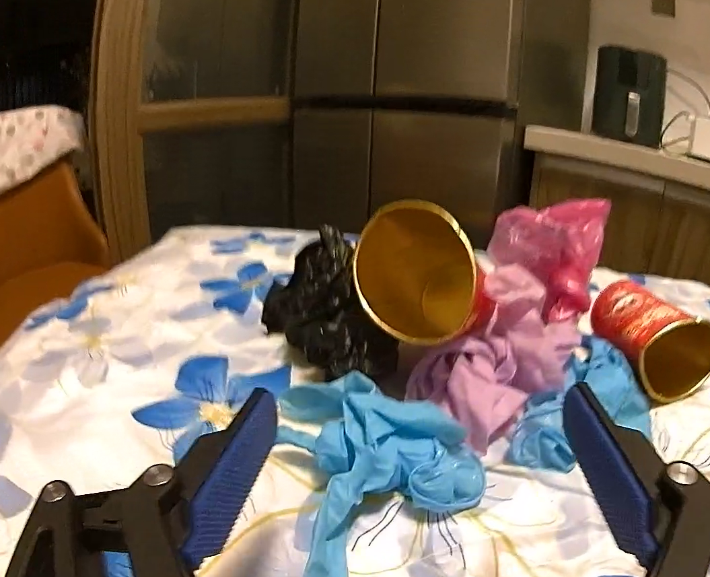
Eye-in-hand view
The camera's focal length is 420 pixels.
(1) Range to the pink plastic bag at <554, 246> (centimeters)? Round it.
Solution: Roughly 28cm
(2) The lilac glove at <486, 368> is it farther from camera than the crumpled blue glove at <385, 469>? Reply YES or NO.
Solution: YES
(3) Report the depth value at the flowered tablecloth at <89, 368>. I need it in centimeters. Round it.
Solution: Roughly 23cm
(4) Of the fridge at <412, 57> and the black bag at <325, 313>, which lies nearer to the camera?
Solution: The black bag
(5) Estimate how far from the lens point <429, 65> is. I need it in centimeters. Round it.
Solution: Roughly 82cm
